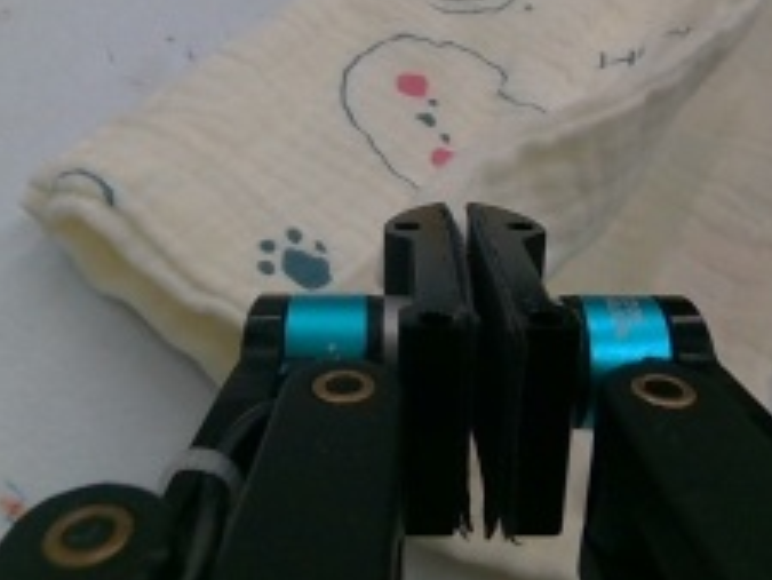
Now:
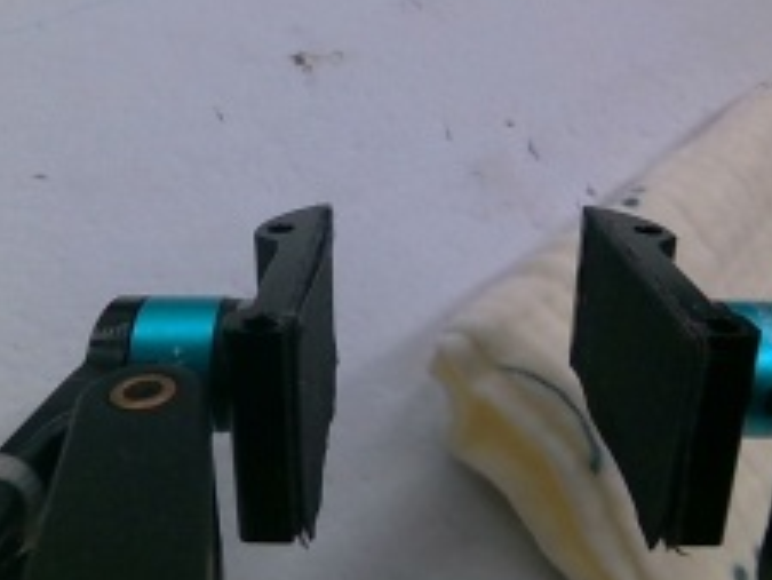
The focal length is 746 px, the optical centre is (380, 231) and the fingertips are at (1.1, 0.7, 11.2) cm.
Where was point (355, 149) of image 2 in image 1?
[20, 84]
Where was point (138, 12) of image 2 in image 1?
out of view
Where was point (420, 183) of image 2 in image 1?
[82, 99]
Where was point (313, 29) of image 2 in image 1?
out of view
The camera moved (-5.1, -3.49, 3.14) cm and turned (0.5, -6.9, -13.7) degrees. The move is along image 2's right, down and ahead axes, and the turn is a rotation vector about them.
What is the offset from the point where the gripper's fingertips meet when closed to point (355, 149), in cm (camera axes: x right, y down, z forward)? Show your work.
Same point in image 1: (20, 84)
Lens distortion: small
With the camera's turn undone = (20, 84) rotated by (-0.5, 6.9, 13.7) degrees = (166, 30)
Disparity in x = 166 - 355 = -189 px
Pixels from centre = 166 - 380 = -214 px
Depth = (focal length · move right - pixels from centre · move ahead) / disparity = (746 · (-5.1) - (-214) · 3.14) / (-189) = (-3804.6 - (-671.96)) / (-189) = -3132.64 / (-189) = 16.6 cm
Right of the camera = (x - centre x) · depth / focal length = (355 - 380) · 16.6 / 746 = -0.6 cm
Down from the camera = (y - centre y) · depth / focal length = (149 - 231) · 16.6 / 746 = -1.8 cm
From the fingertips = (right, down, depth) - fingertips = (-0.6, -1.8, 16.6) - (1.1, 0.7, 11.2) = (-1.7, -2.5, 5.4) cm
Between the fingers? no
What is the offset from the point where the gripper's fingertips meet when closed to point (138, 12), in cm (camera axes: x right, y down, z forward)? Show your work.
Same point in image 1: out of view, so can't triangulate
Depth ≈ 17.6 cm
Right of the camera = (x - centre x) · depth / focal length = (138 - 380) · 17.6 / 746 = -5.7 cm
Down from the camera = (y - centre y) · depth / focal length = (12 - 231) · 17.6 / 746 = -5.2 cm
From the fingertips = (right, down, depth) - fingertips = (-5.7, -5.2, 17.6) - (1.1, 0.7, 11.2) = (-6.8, -5.9, 6.4) cm
Between the fingers? no
